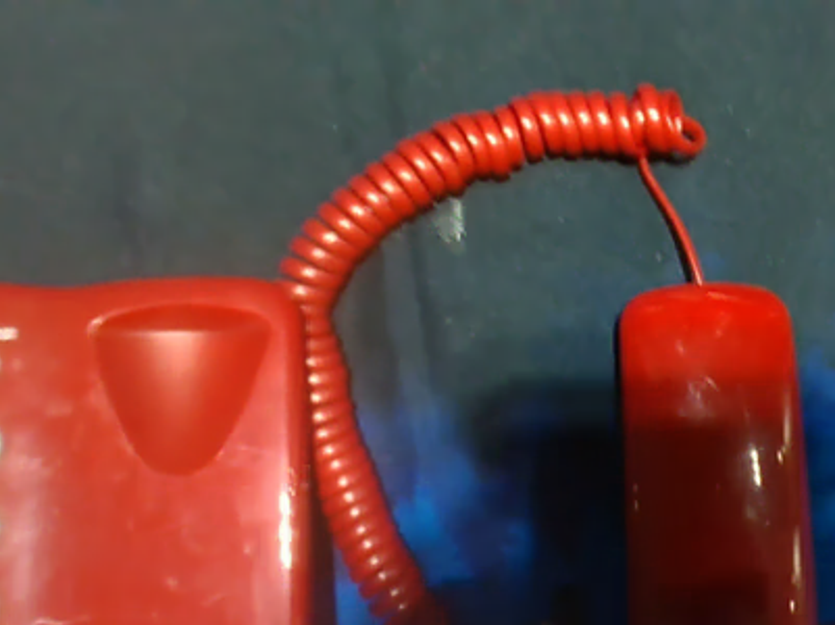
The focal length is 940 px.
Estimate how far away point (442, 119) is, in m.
0.254
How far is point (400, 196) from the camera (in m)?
0.245
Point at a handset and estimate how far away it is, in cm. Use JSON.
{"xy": [711, 480], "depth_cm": 23.6}
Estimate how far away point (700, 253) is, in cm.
26.3
